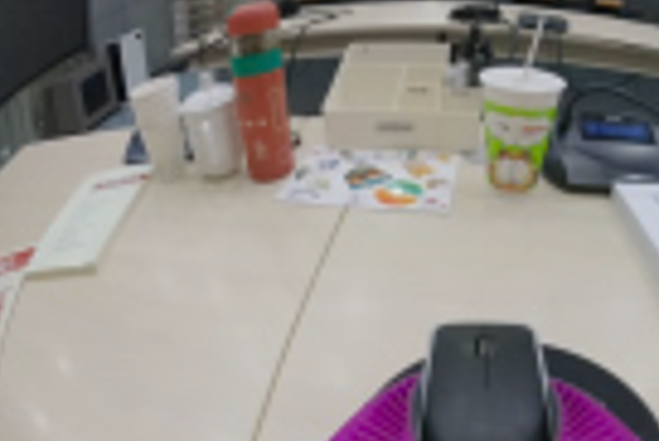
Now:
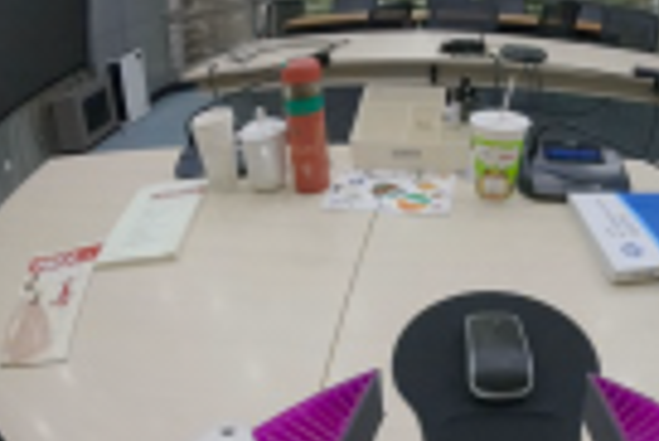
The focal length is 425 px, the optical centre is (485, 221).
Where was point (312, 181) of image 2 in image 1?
[268, 165]
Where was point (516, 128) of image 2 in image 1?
[544, 90]
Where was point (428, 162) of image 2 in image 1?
[424, 138]
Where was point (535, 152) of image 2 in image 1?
[567, 127]
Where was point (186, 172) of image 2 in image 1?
[133, 156]
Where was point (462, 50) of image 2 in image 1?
[474, 16]
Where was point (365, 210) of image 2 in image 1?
[334, 205]
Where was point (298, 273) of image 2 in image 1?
[226, 301]
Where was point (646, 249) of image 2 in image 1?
out of view
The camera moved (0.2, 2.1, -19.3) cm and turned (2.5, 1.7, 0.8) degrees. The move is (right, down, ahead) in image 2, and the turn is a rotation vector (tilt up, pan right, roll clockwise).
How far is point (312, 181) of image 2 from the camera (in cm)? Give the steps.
In image 1: (268, 165)
Lens distortion: too large to triangulate
Depth by eye ~ 66.2 cm
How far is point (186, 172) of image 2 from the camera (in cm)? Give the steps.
In image 1: (133, 156)
Lens distortion: too large to triangulate
Depth by eye ~ 68.6 cm
